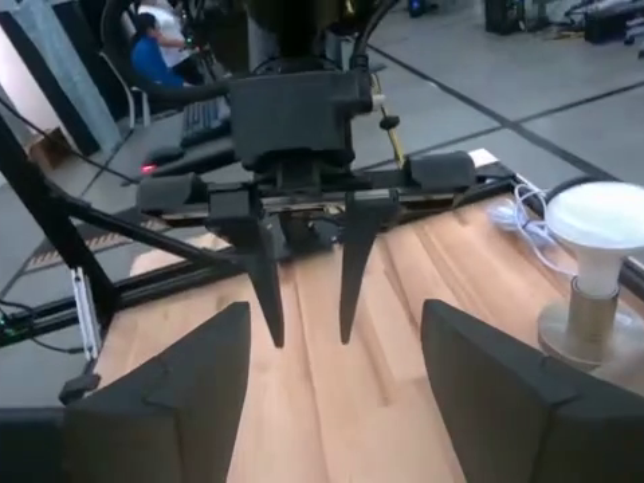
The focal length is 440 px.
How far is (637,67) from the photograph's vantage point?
10.232 ft

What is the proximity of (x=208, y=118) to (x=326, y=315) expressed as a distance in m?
0.918

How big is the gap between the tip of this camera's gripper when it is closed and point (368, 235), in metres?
0.126

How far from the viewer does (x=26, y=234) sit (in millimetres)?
3555

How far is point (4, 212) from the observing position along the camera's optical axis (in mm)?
4209

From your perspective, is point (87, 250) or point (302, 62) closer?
point (302, 62)

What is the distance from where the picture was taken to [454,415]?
9.0 centimetres

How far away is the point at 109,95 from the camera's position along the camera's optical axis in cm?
495.5

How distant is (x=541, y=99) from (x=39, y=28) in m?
4.845

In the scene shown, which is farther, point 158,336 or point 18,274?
point 18,274

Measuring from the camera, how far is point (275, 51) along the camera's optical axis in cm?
23.8

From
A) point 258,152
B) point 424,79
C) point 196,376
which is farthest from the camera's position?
point 424,79

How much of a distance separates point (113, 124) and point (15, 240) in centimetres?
206.3

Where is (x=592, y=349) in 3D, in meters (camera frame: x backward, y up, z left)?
(-0.453, -0.110, -0.274)

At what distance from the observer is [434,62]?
4.645 m

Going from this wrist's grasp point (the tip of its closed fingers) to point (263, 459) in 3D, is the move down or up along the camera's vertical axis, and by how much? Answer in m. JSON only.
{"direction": "down", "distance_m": 0.214}

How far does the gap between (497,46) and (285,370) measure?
4.820 m

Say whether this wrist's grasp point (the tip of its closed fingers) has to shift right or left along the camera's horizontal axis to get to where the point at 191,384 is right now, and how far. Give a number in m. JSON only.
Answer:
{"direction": "left", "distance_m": 0.024}

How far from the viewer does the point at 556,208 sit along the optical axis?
0.411m

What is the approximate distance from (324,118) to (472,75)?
4234 mm

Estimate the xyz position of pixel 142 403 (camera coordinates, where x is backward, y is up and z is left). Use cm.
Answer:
(-5.6, -2.2, 2.4)

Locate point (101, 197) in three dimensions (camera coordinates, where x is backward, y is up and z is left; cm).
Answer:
(-375.8, 38.8, 196.9)

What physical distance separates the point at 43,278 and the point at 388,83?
3596 mm

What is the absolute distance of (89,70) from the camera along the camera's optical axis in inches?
188.16

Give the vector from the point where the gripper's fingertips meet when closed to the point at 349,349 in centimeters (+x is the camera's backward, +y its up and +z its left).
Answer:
(-44.5, -11.8, -3.0)

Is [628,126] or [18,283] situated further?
[18,283]

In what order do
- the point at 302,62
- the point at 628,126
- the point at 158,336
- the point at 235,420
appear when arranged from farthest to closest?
the point at 628,126, the point at 158,336, the point at 302,62, the point at 235,420
